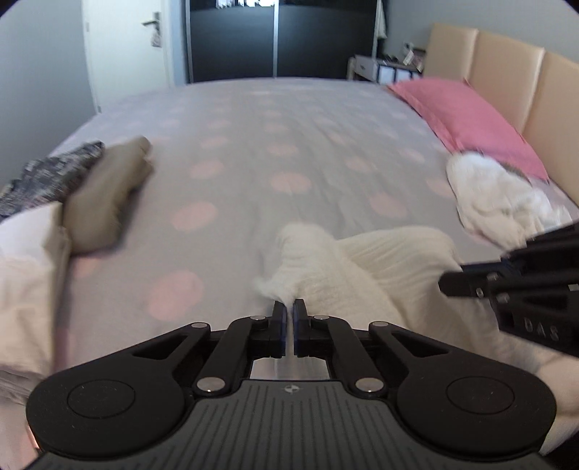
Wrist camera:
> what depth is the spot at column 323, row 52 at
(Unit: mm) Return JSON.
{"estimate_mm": 1955}
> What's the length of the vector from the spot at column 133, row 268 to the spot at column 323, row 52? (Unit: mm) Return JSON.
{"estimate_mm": 2419}
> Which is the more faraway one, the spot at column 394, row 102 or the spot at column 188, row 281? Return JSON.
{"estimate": "spot at column 394, row 102"}
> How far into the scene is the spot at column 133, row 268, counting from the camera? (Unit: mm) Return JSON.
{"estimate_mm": 325}
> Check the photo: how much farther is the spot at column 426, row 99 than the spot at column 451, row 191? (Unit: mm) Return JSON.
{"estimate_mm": 401}
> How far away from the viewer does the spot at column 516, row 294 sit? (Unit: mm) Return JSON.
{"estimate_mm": 100}
